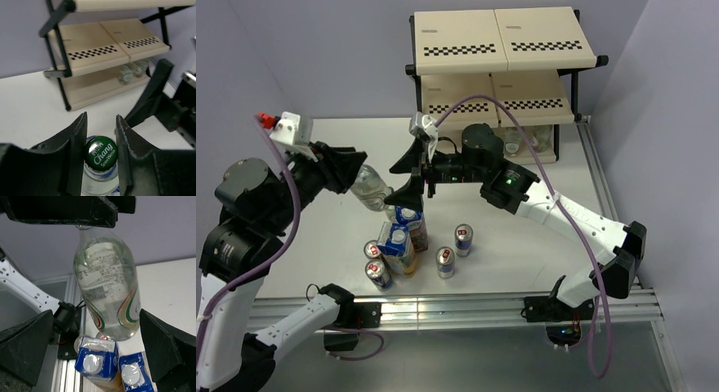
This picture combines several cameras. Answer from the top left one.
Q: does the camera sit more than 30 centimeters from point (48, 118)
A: yes
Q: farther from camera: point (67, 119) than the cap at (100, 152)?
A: yes
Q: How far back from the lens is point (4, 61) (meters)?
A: 0.67
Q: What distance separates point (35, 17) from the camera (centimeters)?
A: 59
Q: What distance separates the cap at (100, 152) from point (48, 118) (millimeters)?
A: 554
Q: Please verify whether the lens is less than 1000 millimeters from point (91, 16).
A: yes
